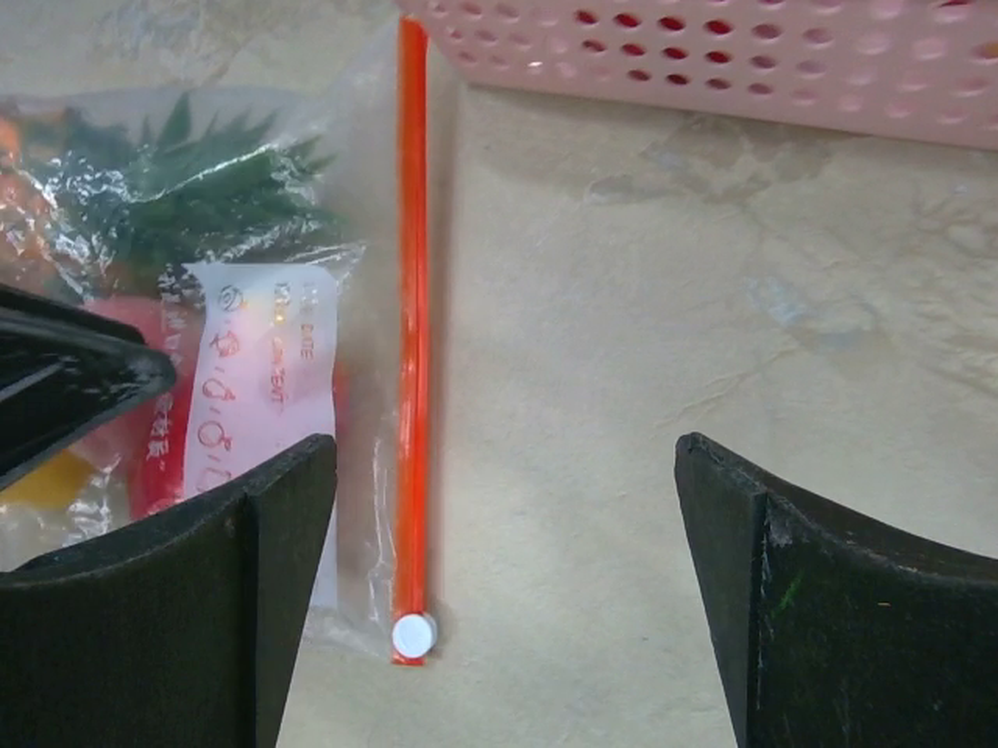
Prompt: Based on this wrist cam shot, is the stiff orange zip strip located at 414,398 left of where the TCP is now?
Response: yes

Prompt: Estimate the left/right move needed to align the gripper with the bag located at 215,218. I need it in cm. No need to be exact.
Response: left by 15 centimeters

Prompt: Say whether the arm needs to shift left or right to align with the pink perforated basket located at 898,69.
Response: right

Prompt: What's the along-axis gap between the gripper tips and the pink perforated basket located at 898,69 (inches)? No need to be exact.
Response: 4 inches

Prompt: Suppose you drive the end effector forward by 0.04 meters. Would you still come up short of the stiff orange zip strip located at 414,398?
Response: yes

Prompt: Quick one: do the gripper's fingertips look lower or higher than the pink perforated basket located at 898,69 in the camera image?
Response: lower

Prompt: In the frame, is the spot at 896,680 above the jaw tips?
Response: no

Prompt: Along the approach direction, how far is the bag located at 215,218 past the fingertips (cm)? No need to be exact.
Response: 18 centimeters

